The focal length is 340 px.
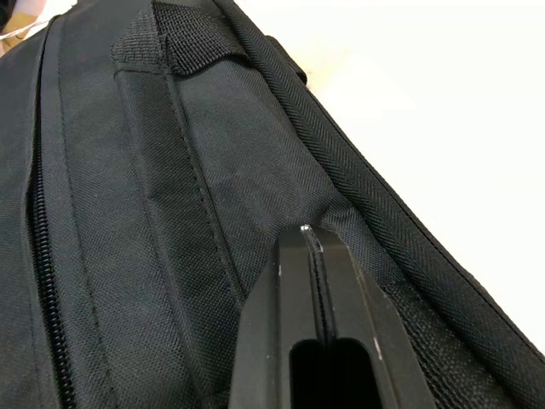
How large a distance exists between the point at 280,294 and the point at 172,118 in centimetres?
7.7

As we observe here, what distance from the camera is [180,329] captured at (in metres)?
0.082

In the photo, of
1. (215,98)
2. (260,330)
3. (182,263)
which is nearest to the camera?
(260,330)

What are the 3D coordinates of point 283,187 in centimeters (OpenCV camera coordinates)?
(0.3, -0.5, 10.6)

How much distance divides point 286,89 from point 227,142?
0.103ft

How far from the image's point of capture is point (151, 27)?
0.130 m

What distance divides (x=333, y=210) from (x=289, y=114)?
4.0 centimetres

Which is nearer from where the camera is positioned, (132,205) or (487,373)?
(487,373)

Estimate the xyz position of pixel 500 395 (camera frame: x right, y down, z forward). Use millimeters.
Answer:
(51, 43, 74)

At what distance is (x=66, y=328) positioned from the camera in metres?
0.088

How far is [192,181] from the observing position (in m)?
0.105

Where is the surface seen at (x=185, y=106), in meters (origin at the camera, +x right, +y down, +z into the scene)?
(-0.031, -0.035, 0.120)

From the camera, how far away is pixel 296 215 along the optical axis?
0.338ft

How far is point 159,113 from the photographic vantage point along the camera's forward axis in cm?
11.6

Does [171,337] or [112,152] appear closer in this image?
[171,337]

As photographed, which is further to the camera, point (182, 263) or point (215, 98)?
point (215, 98)

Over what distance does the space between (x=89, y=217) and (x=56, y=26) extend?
4.87 inches

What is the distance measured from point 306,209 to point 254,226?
0.017m

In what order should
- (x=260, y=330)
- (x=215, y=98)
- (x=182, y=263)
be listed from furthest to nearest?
1. (x=215, y=98)
2. (x=182, y=263)
3. (x=260, y=330)

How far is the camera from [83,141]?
12.1 cm

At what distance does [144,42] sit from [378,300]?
0.124m

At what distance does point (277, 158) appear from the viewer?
0.110m

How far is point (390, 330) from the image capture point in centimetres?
6.1
